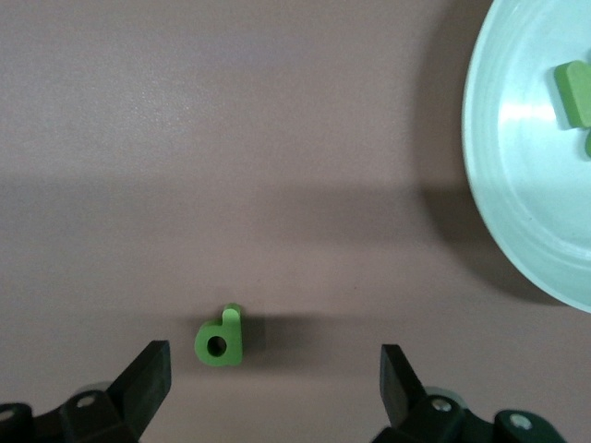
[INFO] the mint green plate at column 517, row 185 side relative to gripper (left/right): right
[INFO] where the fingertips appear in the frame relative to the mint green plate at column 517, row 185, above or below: below
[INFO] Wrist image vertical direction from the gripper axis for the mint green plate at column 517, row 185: up
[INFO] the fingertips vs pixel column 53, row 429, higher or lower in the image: higher
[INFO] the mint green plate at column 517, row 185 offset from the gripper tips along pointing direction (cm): 1.9
